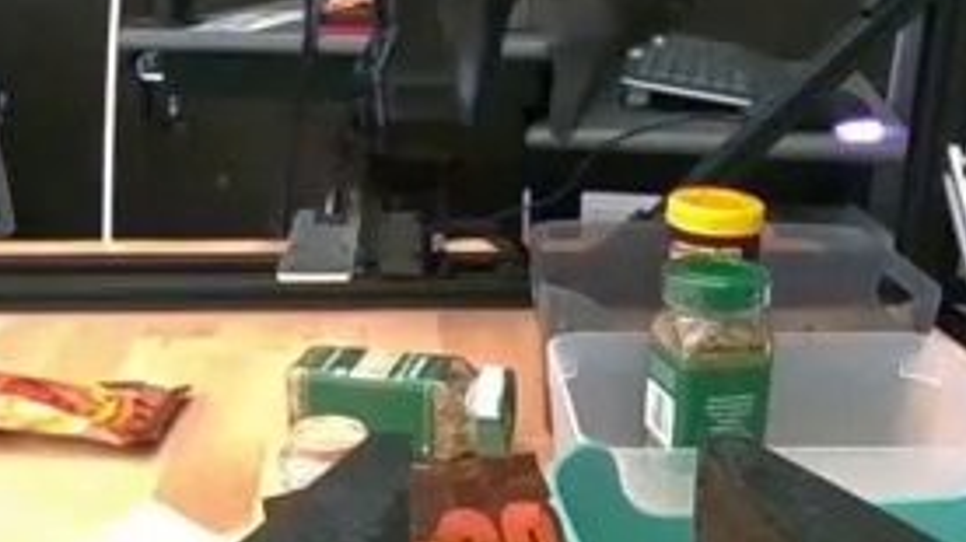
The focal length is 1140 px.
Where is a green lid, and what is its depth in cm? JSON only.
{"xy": [715, 284], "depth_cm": 46.9}
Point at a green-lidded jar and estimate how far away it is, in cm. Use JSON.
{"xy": [701, 389], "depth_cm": 47.9}
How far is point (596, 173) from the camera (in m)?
1.12
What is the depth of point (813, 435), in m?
0.55
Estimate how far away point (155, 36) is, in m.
1.16
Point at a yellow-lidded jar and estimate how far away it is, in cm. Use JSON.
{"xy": [715, 215], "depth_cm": 58.2}
